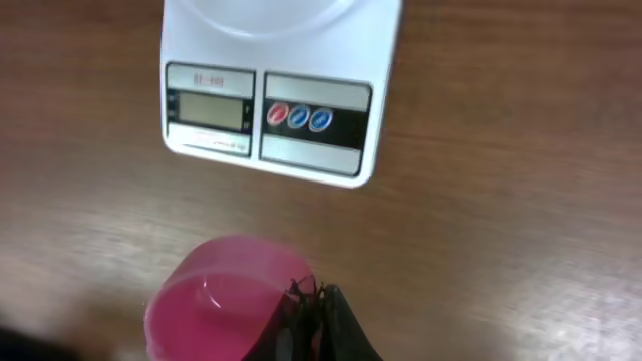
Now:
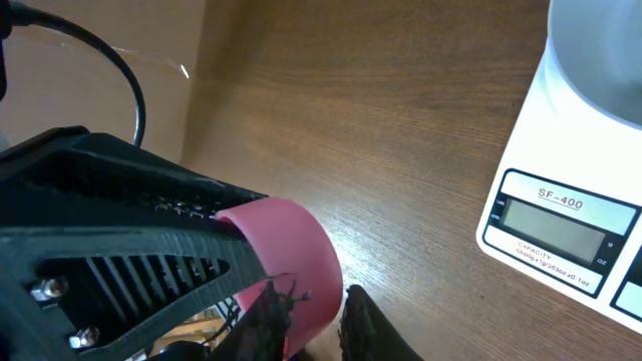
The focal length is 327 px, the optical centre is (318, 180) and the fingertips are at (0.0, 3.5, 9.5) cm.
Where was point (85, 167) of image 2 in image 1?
out of view
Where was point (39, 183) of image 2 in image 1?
out of view
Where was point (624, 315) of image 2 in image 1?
[268, 163]
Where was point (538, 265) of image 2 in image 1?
[210, 146]
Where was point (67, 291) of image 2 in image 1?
out of view
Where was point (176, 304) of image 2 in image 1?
out of view
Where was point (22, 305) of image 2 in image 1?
out of view
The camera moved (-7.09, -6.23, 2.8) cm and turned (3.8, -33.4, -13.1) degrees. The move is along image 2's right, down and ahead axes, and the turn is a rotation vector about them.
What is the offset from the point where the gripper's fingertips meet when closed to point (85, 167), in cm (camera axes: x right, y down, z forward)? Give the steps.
Match in image 1: out of view, so can't triangulate
Estimated depth ≈ 11.2 cm
Right of the camera = (x − centre x) × depth / focal length = (85 − 318) × 11.2 / 327 = -8.0 cm
Down from the camera = (y − centre y) × depth / focal length = (167 − 180) × 11.2 / 327 = -0.4 cm
From the fingertips = (right, down, depth) − fingertips = (-8.0, -0.4, 11.2) − (0.0, 3.5, 9.5) = (-8.0, -3.9, 1.7) cm
Between the fingers? no
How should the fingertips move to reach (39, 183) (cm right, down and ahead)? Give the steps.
Match in image 1: out of view, so can't triangulate
Estimated depth ≈ 10.1 cm
Right of the camera = (x − centre x) × depth / focal length = (39 − 318) × 10.1 / 327 = -8.6 cm
Down from the camera = (y − centre y) × depth / focal length = (183 − 180) × 10.1 / 327 = 0.1 cm
From the fingertips = (right, down, depth) − fingertips = (-8.6, 0.1, 10.1) − (0.0, 3.5, 9.5) = (-8.6, -3.4, 0.6) cm
Between the fingers? no
